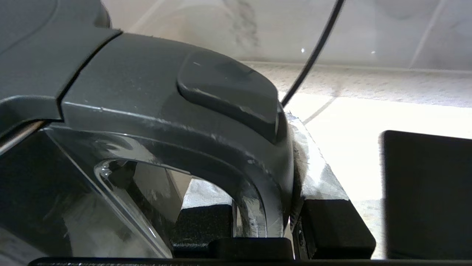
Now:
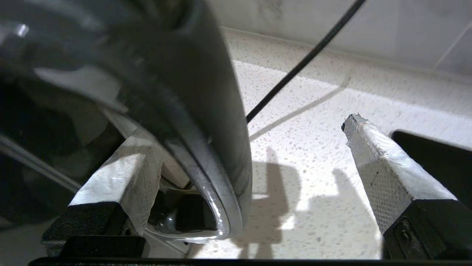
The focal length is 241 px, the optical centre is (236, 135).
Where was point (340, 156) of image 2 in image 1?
[334, 164]
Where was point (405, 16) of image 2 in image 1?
[370, 25]
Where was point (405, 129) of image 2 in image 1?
[394, 127]
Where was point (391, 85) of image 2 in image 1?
[373, 88]
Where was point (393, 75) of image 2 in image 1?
[373, 79]
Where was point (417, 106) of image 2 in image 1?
[403, 104]
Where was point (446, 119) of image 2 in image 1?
[433, 112]
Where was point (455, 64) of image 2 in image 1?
[428, 60]
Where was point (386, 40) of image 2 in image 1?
[358, 48]
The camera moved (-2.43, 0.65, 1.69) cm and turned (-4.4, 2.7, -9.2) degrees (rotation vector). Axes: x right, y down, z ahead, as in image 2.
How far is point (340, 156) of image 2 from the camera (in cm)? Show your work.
Match in image 1: (334, 164)
Lens distortion: small
Without the rotation = (334, 164) rotated by (4.4, -2.7, 9.2) degrees = (316, 159)
Parallax in x = 316 − 340 = -24 px
Pixels from centre = 316 − 236 = 80 px
Depth = (focal length × move right − pixels from centre × move ahead) ÷ parallax = (241 × (-2.43) − 80 × 1.69) ÷ (-24) = (-585.63 − 135.2) ÷ (-24) = -720.83 ÷ (-24) = 30.0 cm
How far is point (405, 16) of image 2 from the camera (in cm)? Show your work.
Match in image 1: (370, 25)
Lens distortion: small
Without the rotation = (370, 25) rotated by (4.4, -2.7, 9.2) degrees = (377, 28)
Parallax in x = 377 − 405 = -28 px
Pixels from centre = 377 − 236 = 141 px
Depth = (focal length × move right − pixels from centre × move ahead) ÷ parallax = (241 × (-2.43) − 141 × 1.69) ÷ (-28) = (-585.63 − 238.29) ÷ (-28) = -823.92 ÷ (-28) = 29.4 cm
